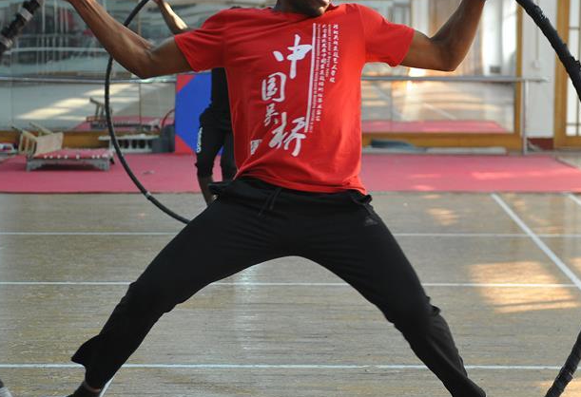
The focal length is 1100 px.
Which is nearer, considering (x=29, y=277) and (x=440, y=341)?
(x=440, y=341)

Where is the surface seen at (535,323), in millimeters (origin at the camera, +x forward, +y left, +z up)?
(6060, -1347, -686)

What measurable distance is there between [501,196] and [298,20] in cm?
766

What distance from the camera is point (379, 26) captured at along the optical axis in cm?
368

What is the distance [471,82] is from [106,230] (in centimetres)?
742

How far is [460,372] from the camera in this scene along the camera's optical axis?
3.59m

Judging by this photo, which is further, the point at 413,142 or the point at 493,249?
the point at 413,142

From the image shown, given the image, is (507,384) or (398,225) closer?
(507,384)

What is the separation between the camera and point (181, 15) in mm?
14225

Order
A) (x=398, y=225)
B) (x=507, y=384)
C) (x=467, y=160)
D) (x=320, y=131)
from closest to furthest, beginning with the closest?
(x=320, y=131) < (x=507, y=384) < (x=398, y=225) < (x=467, y=160)

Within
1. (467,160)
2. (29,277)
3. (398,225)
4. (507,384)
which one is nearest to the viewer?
(507,384)

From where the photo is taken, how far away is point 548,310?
6.38m

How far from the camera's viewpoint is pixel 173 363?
5219 mm

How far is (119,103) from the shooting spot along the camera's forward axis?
1486 centimetres

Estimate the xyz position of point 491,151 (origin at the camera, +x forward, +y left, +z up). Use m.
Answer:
(14.73, -2.68, 0.63)

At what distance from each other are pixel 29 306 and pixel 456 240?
140 inches

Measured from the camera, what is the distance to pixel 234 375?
16.4 feet

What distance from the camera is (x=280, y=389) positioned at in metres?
4.80

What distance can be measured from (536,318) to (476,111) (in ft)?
29.7

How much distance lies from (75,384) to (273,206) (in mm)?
1847

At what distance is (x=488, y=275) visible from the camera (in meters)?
7.30

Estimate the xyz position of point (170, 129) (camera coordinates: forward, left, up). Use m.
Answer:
(14.29, 1.55, 0.89)

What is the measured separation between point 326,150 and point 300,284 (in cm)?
356
